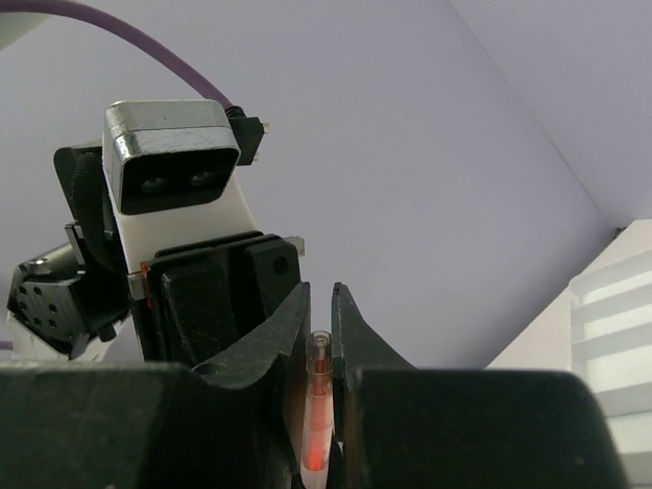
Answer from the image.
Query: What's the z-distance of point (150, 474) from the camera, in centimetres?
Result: That's 3.0 cm.
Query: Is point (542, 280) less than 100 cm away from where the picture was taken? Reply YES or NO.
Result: YES.
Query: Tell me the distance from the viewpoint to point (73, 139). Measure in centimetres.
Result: Close to 60.3 cm.
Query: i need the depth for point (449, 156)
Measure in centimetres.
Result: Close to 74.4 cm.
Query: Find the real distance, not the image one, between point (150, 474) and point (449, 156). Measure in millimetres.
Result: 774 mm or so.
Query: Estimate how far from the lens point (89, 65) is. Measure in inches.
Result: I'd say 24.0 in.
